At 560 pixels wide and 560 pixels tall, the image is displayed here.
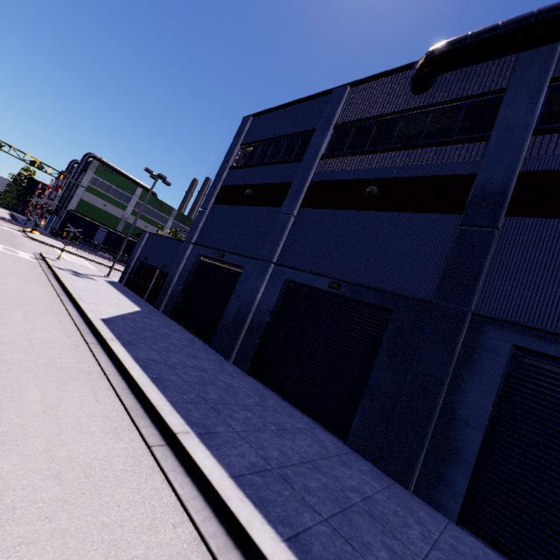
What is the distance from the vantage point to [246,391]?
30.9 feet

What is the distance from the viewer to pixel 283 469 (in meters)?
5.59

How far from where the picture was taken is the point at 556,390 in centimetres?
648

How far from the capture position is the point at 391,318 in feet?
29.6

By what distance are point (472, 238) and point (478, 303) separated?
192 cm

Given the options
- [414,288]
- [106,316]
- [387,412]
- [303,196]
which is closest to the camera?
[387,412]

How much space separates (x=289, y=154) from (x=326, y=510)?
1566cm

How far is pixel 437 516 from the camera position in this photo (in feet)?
20.9

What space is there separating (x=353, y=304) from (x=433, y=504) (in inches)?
232

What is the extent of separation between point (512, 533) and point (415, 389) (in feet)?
10.7

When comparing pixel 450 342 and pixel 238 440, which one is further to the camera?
pixel 450 342

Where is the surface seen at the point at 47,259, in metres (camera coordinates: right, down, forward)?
(-16.33, -1.45, 19.69)

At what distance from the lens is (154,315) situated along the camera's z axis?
1594 centimetres

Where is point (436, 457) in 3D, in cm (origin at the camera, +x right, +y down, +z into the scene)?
(397, 450, 712)

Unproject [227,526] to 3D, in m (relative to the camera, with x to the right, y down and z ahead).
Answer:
(-0.74, 3.44, 3.91)

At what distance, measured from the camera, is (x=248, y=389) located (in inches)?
382

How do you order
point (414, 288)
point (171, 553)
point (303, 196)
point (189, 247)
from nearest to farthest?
1. point (171, 553)
2. point (414, 288)
3. point (303, 196)
4. point (189, 247)

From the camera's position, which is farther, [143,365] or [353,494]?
[143,365]

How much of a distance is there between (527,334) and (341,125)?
11.7m

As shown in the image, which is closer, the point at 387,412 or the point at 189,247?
the point at 387,412

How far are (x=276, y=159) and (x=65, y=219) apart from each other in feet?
145

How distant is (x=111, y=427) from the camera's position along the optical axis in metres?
5.10

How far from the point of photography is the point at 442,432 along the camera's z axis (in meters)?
7.21
